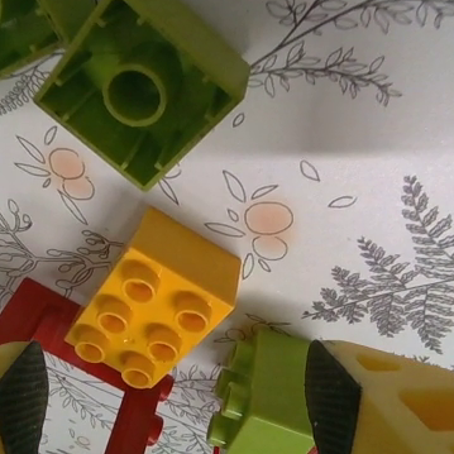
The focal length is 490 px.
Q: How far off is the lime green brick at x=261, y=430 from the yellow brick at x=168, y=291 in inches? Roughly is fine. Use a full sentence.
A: The direct distance between the yellow brick at x=168, y=291 and the lime green brick at x=261, y=430 works out to 2 inches.
